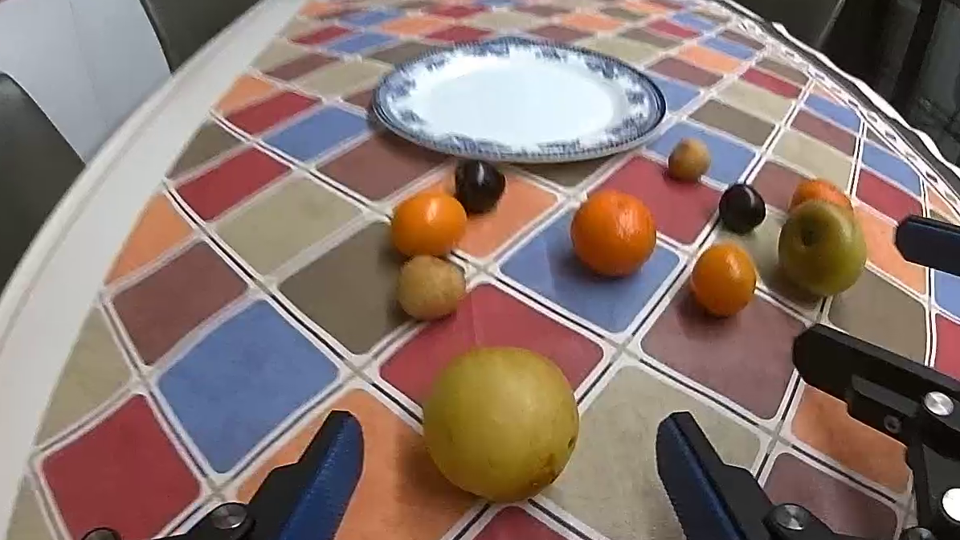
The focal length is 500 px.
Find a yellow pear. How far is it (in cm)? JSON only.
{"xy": [501, 424], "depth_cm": 13.2}
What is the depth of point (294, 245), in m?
0.242
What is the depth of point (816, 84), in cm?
46.9
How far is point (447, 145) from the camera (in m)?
0.284
